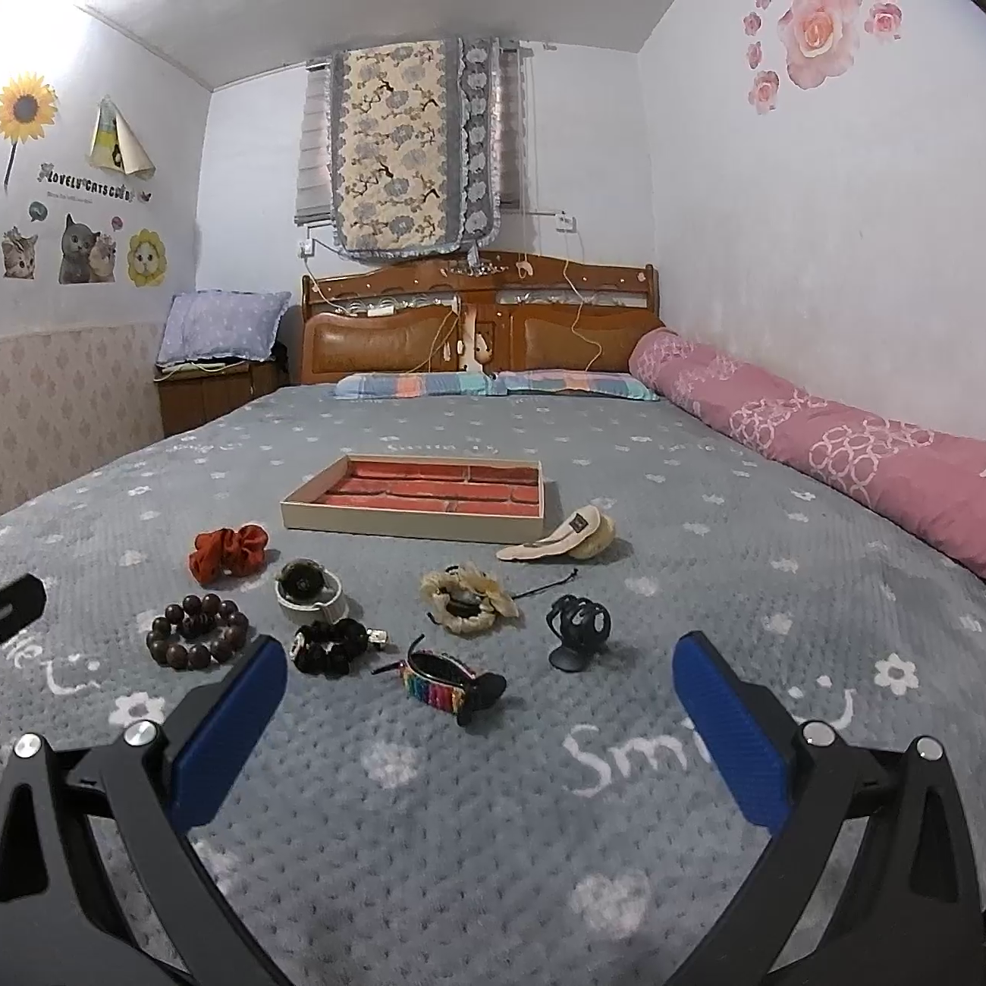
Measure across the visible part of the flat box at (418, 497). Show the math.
Physical size ≈ 35.1 cm
Edge pixels: (292, 491), (546, 504)
Apparent size = sqrt((546 - 292)^2 + (504 - 491)^2) = 254 px
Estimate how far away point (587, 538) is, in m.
0.478
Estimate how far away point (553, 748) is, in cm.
24.7
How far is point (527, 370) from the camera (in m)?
2.075
